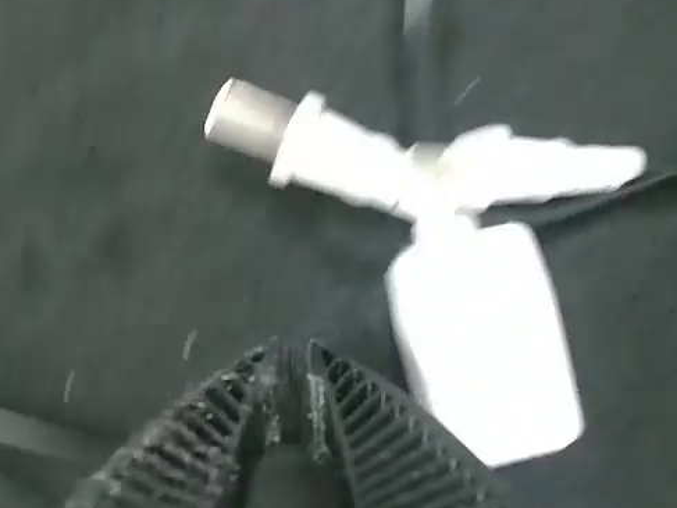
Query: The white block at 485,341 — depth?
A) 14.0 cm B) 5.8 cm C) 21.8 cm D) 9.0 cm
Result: A)
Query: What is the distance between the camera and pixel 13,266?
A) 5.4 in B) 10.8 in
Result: A)
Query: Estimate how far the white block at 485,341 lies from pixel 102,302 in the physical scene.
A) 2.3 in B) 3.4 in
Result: B)
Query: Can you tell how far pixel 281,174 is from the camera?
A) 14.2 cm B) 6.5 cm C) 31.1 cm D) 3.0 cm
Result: A)
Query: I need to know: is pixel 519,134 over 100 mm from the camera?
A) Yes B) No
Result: A)
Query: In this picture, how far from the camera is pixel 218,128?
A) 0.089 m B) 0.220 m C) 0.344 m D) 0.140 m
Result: D)
